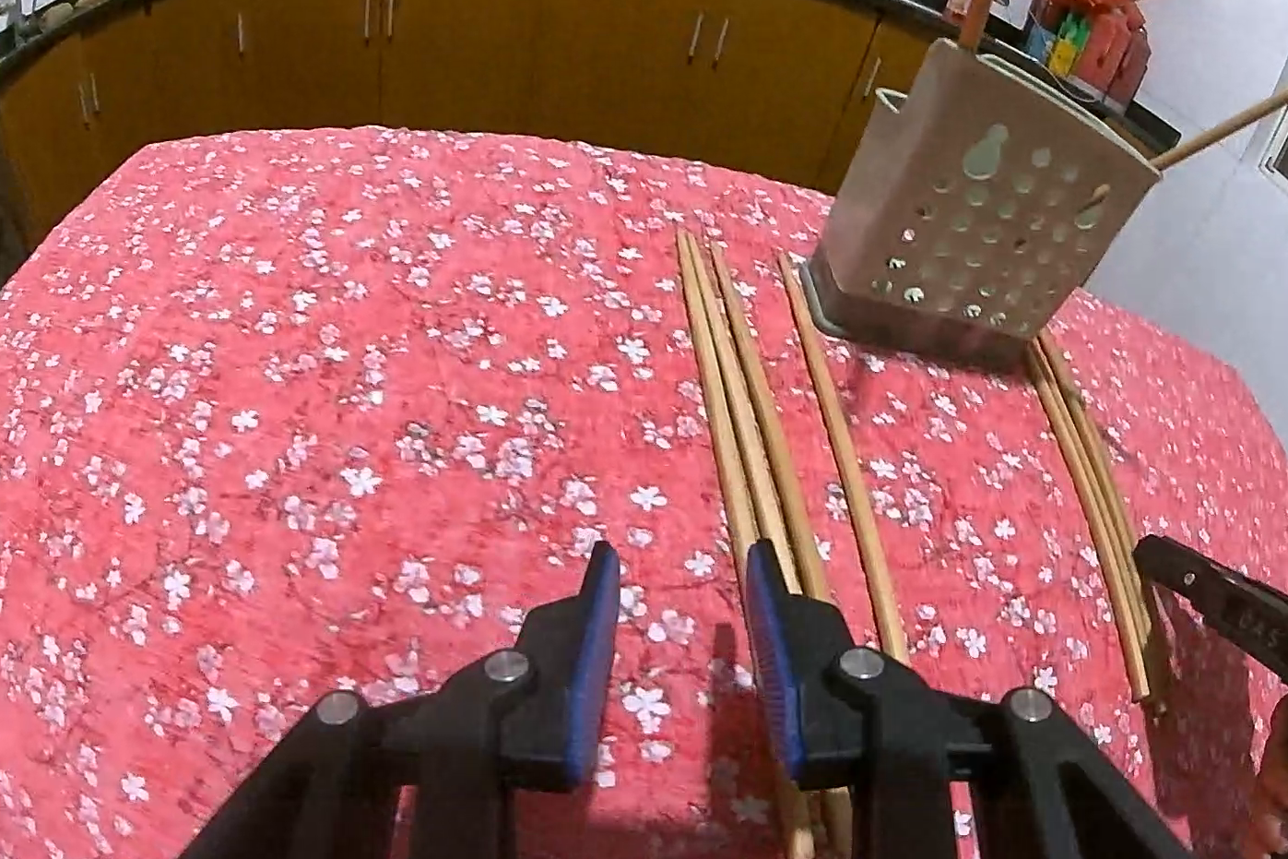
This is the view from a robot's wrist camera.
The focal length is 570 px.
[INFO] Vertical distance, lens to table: 0.149 m.
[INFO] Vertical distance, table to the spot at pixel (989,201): 0.087 m.
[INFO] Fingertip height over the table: 0.030 m.
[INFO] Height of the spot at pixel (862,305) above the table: 0.017 m.
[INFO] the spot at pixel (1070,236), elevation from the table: 0.088 m.
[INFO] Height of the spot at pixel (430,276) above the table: 0.000 m.
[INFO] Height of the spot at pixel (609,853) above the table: 0.000 m.
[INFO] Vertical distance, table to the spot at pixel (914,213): 0.070 m.
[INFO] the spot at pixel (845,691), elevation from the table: 0.072 m.
